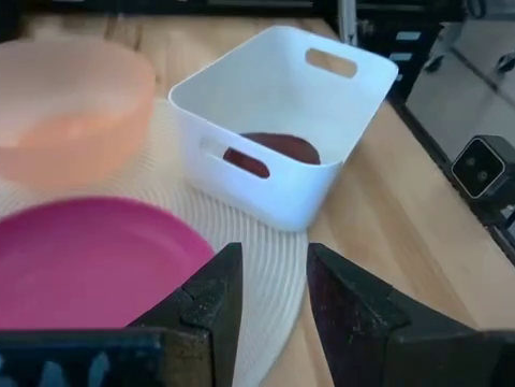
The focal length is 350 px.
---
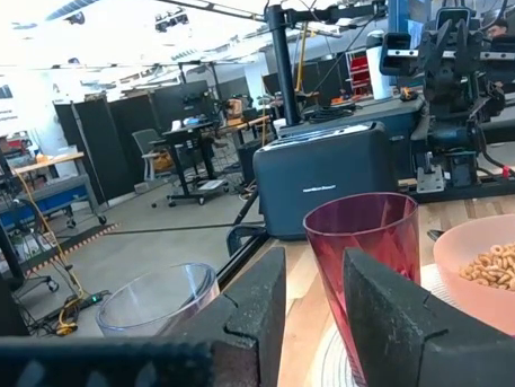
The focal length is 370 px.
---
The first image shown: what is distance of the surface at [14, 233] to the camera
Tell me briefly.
About 0.234 m.
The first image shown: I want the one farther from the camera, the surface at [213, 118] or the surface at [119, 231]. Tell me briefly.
The surface at [213, 118] lies farther out.
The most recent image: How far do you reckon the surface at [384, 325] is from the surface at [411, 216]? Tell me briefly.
Around 0.195 m.
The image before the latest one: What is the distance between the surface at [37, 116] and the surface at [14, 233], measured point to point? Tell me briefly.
It comes to 0.160 m.
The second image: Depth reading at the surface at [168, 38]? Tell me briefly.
5.374 m from the camera.
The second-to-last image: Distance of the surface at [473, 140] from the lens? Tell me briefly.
Roughly 0.321 m from the viewpoint.
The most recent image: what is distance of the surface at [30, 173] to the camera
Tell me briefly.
Its depth is about 4.189 m.
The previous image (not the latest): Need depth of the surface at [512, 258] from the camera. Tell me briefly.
That's 0.292 m.
